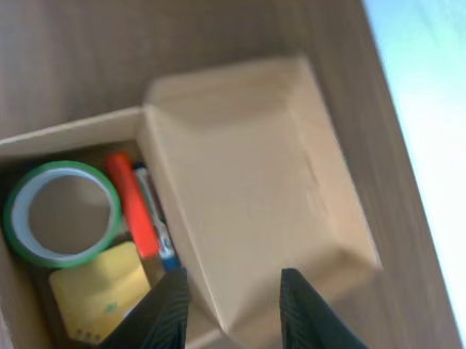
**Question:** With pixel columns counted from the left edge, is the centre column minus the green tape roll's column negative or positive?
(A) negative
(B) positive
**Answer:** (B)

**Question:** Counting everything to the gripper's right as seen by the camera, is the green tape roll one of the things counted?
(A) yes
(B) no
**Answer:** (B)

